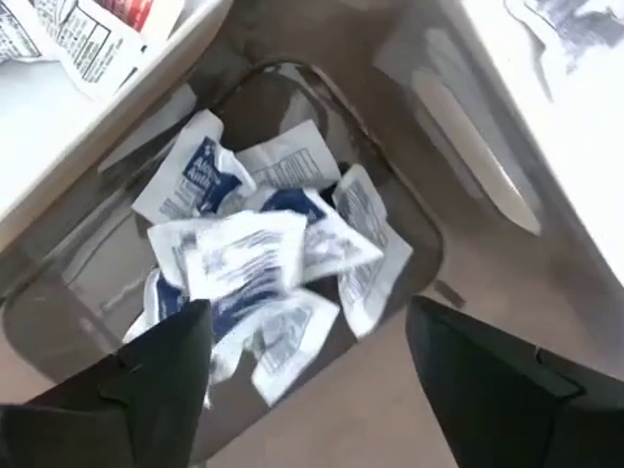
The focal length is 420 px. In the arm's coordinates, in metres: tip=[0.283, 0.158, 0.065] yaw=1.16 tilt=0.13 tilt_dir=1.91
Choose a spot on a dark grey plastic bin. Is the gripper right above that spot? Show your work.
Dark grey plastic bin: pixel (56, 313)
Where the gripper would land: (282, 257)
Error right in the image ~ -0.094 m
Error up in the image ~ -0.030 m
Image right, in the arm's axes = (cos(yaw), sin(yaw)) = (cos(1.16), sin(1.16)) = (0.399, 0.917)
Image up, in the arm's axes = (-sin(yaw), cos(yaw)) = (-0.917, 0.399)
Move = error right * image right + error up * image up = -0.094 * (0.399, 0.917) + (-0.030) * (-0.917, 0.399) = (-0.010, -0.098) m
Goal = tip + move = (0.283, 0.158) + (-0.010, -0.098) = (0.273, 0.060) m
Distance to move = sqrt((-0.010)**2 + (-0.098)**2) = 0.099 m
Lined up (within 0.02 m)? 0.099 >= 0.02, so no
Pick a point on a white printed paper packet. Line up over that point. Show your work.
White printed paper packet: pixel (238, 255)
Where the gripper would land: (282, 257)
Error right in the image ~ -0.017 m
Error up in the image ~ 0.000 m
Image right, in the arm's axes = (cos(yaw), sin(yaw)) = (cos(1.16), sin(1.16)) = (0.399, 0.917)
Image up, in the arm's axes = (-sin(yaw), cos(yaw)) = (-0.917, 0.399)
Move = error right * image right + error up * image up = -0.017 * (0.399, 0.917) + 0.000 * (-0.917, 0.399) = (-0.007, -0.016) m
Goal = tip + move = (0.283, 0.158) + (-0.007, -0.016) = (0.276, 0.142) m
Distance to move = sqrt((-0.007)**2 + (-0.016)**2) = 0.017 m
Lined up before the move (within 0.02 m)? 0.017 < 0.02, so yes
